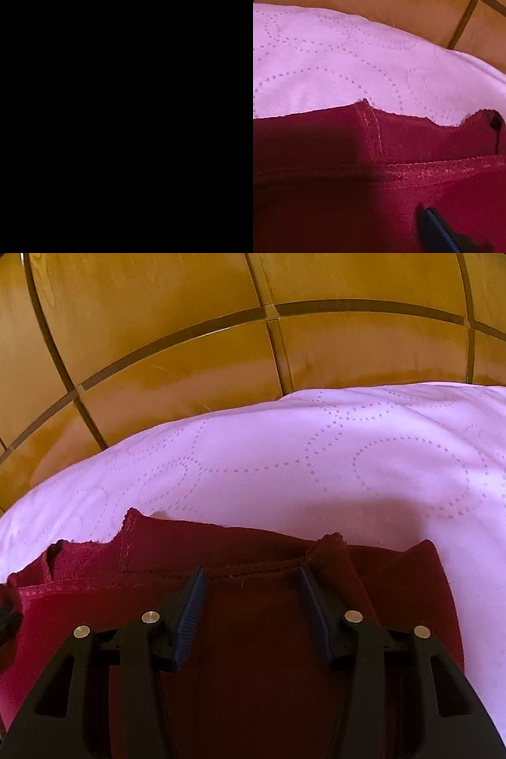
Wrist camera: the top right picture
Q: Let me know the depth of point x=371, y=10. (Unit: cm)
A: 43.4 centimeters
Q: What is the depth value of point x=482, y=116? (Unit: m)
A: 0.244 meters
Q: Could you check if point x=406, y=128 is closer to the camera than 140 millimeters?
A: No
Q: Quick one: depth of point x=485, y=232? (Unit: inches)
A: 5.3 inches
